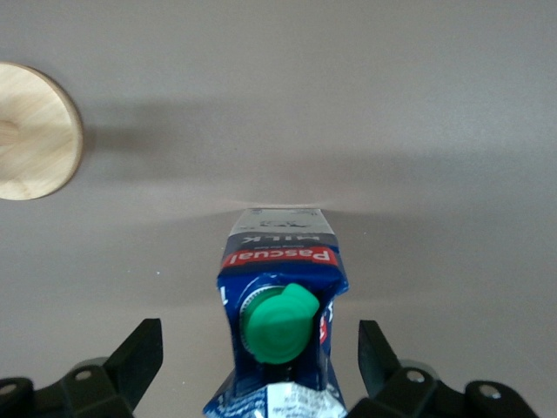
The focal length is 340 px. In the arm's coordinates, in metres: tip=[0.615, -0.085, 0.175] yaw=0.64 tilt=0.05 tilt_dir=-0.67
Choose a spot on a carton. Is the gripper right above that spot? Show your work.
Carton: at (280, 305)
Where the gripper would land: (260, 340)
Error right in the picture ≈ 0.010 m
Error up in the picture ≈ 0.025 m
Picture right, in the arm's axes = (cos(yaw), sin(yaw)) = (cos(0.64), sin(0.64)) = (0.802, 0.597)
Picture up, in the arm's axes = (-sin(yaw), cos(yaw)) = (-0.597, 0.802)
Move = error right · picture right + error up · picture up = 0.010 · (0.802, 0.597) + 0.025 · (-0.597, 0.802) = (-0.007, 0.026) m
New position = tip + move = (0.615, -0.085) + (-0.007, 0.026) = (0.608, -0.059) m
Distance to move = √((-0.007)² + 0.026²) = 0.027 m
Lined up (within 0.02 m)? 0.027 ≥ 0.02, so no
